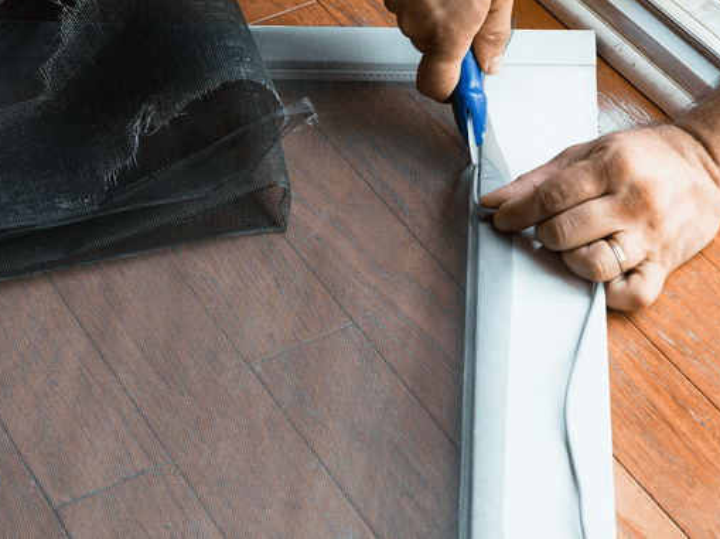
Input: Checking: how far is the blue knife handle at (470,99) from the surface at (156,231) in centimeters? Return JSON.
Output: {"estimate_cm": 24.9}
Input: The surface at (207,65): more than 100 centimeters from the lens or not? Return JSON.
Output: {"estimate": false}
Input: how far between the surface at (195,323) and the surface at (512,413)
Answer in centimeters. Return JSON.
Output: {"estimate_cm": 21.9}
Input: Find the distance between the blue knife handle and the camera. Answer in centimeters. Return JSON.
Output: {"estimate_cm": 82.5}
Input: What is the distance between the camera and the surface at (156,231) in centimeters? Return JSON.
Output: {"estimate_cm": 81.0}
Input: Is the surface at (512,413) nearer than 120 centimeters to the camera or not? Return JSON.
Output: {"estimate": true}
